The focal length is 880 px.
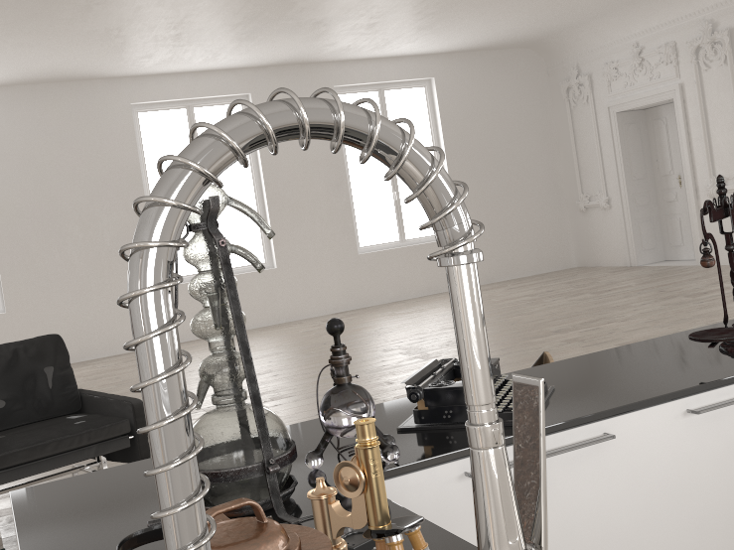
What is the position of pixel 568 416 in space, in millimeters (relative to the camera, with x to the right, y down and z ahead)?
(453, 318, 2019)

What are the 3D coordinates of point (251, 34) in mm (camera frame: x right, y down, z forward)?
(-1417, -2964, 10646)

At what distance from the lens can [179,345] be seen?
377mm

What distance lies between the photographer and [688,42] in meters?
12.2

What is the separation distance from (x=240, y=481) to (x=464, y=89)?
13.4m

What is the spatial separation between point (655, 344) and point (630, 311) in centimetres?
695

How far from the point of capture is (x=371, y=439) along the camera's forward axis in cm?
97

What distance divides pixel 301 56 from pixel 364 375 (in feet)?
20.6

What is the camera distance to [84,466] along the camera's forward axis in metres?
5.00

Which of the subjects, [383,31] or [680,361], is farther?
[383,31]

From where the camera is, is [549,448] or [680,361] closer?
[549,448]

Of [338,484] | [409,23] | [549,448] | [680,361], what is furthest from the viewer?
[409,23]

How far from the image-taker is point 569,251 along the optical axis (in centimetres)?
1523

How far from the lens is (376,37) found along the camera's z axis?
39.5 ft

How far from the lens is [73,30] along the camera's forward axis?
914 cm

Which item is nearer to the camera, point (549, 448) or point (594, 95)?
point (549, 448)

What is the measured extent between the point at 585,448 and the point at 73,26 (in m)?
8.39

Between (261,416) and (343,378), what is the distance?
0.29 metres

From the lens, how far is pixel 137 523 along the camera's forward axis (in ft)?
5.46

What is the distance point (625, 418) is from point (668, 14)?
1168 cm

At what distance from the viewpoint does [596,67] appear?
1399 cm

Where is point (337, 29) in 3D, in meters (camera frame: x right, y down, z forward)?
(-0.38, -3.15, 11.13)

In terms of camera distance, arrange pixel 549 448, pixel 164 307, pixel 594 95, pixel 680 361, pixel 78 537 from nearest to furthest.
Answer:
pixel 164 307, pixel 78 537, pixel 549 448, pixel 680 361, pixel 594 95
